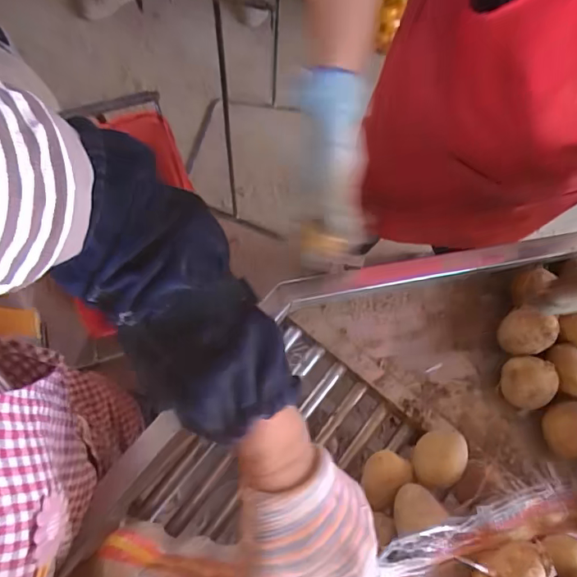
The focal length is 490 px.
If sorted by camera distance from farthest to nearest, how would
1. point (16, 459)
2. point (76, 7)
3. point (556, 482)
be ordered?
point (76, 7) → point (556, 482) → point (16, 459)

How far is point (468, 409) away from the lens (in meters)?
0.562

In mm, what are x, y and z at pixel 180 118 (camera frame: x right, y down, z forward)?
(-363, -571, 1654)

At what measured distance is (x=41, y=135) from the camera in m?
0.249

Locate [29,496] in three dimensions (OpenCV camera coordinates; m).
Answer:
(-0.140, 0.113, 0.260)

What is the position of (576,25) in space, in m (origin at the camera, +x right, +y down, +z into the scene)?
(0.208, -0.190, 0.355)

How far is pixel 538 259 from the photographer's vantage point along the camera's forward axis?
0.579 meters

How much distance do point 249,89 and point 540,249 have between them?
1110 millimetres

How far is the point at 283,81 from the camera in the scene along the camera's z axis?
1377 millimetres

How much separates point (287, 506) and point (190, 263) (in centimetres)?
15.8

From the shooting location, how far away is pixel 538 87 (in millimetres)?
427

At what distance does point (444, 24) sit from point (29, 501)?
0.553 metres

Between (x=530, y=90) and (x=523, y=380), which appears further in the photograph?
(x=523, y=380)

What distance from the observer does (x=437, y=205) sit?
737 mm

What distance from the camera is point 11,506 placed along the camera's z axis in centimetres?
24.6

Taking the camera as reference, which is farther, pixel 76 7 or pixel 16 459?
pixel 76 7

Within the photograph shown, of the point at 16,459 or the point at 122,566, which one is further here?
the point at 122,566

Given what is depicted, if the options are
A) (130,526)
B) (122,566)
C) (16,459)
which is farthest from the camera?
(130,526)

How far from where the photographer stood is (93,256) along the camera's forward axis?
286 millimetres

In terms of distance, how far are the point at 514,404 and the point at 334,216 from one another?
30.6 centimetres

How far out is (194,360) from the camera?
0.305 metres

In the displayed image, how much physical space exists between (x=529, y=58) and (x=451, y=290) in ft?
0.924

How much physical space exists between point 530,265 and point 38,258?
53.8 cm
